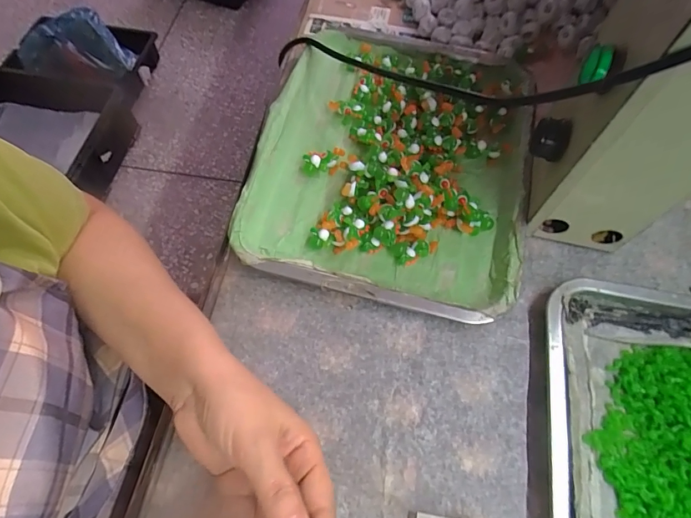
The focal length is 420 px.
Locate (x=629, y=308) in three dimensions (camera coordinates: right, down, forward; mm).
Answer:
(230, 40, 337)

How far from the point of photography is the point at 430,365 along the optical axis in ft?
1.06

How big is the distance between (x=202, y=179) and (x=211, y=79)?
1.554ft

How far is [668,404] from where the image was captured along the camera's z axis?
0.30 metres

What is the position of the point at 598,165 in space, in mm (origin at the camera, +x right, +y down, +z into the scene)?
(172, -64, 283)

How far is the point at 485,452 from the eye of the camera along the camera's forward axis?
299 mm

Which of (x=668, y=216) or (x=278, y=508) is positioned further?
(x=668, y=216)

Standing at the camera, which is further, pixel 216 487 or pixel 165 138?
pixel 165 138

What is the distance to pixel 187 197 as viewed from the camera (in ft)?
4.17

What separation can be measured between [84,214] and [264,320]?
159 millimetres

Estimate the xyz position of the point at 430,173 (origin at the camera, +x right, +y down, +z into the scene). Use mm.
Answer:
(75, -75, 366)

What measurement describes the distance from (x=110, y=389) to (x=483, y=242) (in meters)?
0.34

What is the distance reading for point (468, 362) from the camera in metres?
0.32

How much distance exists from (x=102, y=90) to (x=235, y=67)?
1.584 ft

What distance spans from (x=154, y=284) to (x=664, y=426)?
375 mm

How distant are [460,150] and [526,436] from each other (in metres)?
0.25

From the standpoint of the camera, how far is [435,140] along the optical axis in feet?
1.28

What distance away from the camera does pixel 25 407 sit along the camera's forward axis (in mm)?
222

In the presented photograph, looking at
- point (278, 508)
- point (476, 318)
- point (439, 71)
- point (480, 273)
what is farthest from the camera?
point (439, 71)

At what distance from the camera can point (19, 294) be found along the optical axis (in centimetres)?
23.4

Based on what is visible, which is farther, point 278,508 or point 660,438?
point 660,438

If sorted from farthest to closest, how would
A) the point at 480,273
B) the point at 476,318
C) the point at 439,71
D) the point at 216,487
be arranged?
the point at 439,71 → the point at 480,273 → the point at 476,318 → the point at 216,487

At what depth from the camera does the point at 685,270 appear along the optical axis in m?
0.36
